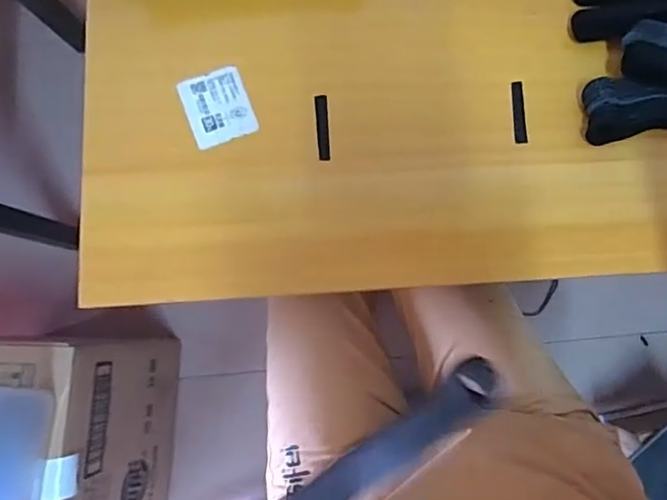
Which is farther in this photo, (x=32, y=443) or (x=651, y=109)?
(x=32, y=443)

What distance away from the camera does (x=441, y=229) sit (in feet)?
1.416

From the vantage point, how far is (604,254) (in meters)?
0.404

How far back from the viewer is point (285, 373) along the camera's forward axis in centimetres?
51.1

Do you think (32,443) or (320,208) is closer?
(320,208)

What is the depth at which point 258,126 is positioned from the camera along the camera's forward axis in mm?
454

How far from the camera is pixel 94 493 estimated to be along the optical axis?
0.732 metres

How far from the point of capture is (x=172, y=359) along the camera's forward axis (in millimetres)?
918

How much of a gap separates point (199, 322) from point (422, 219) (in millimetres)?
557

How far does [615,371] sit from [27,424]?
0.842m

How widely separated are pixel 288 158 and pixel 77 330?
29.15 inches

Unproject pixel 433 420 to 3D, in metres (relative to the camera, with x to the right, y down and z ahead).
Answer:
(0.050, 0.083, 0.256)

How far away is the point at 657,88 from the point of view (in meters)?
0.385

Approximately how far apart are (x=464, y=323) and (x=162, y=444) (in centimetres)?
61.8

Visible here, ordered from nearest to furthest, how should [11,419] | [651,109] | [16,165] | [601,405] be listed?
[651,109]
[11,419]
[601,405]
[16,165]

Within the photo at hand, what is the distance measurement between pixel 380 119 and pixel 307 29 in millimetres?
99

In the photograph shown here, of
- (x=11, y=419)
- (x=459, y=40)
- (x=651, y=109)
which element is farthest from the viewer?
(x=11, y=419)

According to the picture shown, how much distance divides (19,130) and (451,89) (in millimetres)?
976

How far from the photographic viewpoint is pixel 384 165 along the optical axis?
43.8cm

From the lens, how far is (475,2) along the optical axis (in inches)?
17.56

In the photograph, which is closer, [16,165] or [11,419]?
[11,419]

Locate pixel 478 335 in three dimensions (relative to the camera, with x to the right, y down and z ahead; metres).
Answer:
(0.133, 0.077, 0.469)

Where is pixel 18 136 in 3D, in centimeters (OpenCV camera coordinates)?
(-56.5, -21.3, 115.2)
